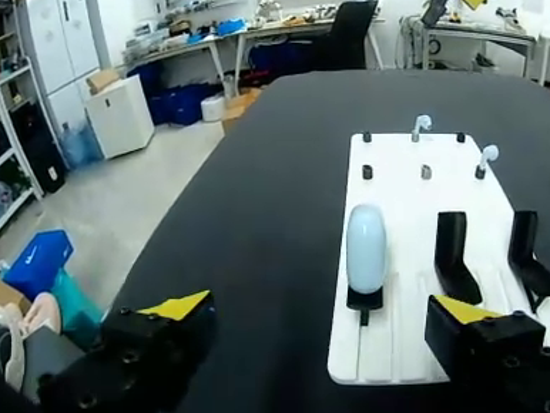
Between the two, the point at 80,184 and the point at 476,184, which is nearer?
the point at 476,184

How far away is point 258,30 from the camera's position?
230.1 cm

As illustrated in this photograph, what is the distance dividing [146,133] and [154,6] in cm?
174.4

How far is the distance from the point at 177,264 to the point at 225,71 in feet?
10.030

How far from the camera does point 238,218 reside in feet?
0.963

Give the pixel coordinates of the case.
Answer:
[368, 247]

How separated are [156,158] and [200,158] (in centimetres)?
45.8

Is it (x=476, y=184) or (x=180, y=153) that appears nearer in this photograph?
(x=476, y=184)

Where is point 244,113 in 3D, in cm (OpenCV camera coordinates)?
(-5.8, -16.7, 52.4)

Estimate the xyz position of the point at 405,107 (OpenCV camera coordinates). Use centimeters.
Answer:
(20.6, -15.9, 43.1)

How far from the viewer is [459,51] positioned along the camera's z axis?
7.537ft

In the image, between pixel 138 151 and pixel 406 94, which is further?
pixel 138 151

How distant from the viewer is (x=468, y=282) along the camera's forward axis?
15.0 centimetres

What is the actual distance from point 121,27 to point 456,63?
3772 mm

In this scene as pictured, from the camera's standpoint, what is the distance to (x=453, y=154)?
11.56 inches

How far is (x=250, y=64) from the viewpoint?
2665 mm

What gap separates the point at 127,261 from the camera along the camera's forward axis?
1.402 meters

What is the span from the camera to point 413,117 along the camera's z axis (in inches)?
15.68
